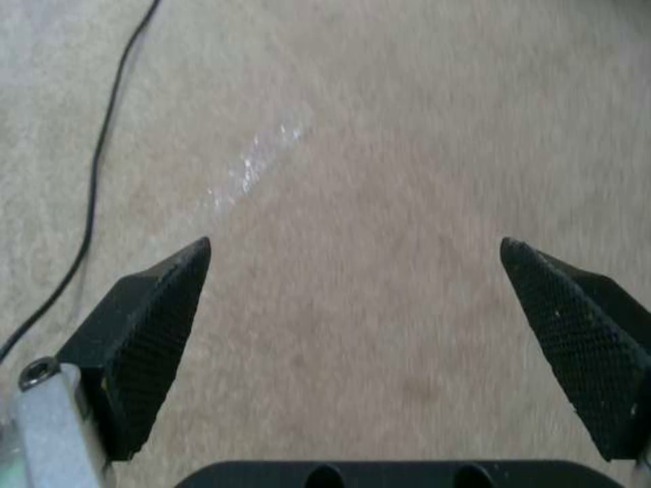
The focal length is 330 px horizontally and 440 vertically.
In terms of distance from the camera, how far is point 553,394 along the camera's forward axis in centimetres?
23.1

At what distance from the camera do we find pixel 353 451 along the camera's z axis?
0.802ft

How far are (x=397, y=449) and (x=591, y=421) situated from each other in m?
0.177

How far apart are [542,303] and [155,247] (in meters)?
0.360

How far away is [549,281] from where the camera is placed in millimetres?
96

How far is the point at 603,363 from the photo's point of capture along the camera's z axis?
0.078 m

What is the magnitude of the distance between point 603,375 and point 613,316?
0.010 meters

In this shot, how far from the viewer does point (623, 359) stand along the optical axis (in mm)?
73

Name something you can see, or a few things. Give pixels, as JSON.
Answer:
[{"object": "shiny tape strip", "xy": [253, 163]}]

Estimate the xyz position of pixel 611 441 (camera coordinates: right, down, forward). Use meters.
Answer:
(0.064, 0.035, 0.076)

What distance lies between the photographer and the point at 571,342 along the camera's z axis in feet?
0.287

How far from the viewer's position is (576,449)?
0.216 meters

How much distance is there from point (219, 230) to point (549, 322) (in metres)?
0.310

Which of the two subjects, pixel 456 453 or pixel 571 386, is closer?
pixel 571 386

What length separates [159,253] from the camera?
1.161 feet

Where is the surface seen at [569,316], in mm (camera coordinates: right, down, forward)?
(64, 15, 88)
